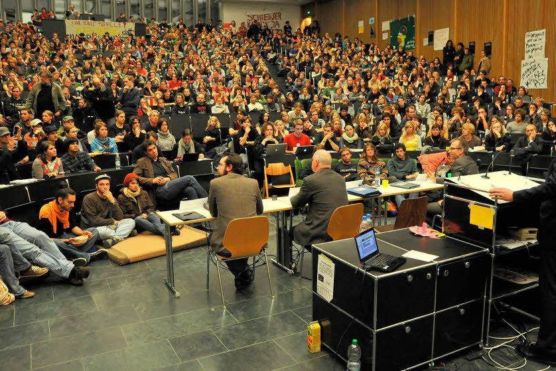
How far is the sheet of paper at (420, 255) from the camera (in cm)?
318.5
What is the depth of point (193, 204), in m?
5.00
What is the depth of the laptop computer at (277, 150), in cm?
793.8
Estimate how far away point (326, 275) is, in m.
3.29
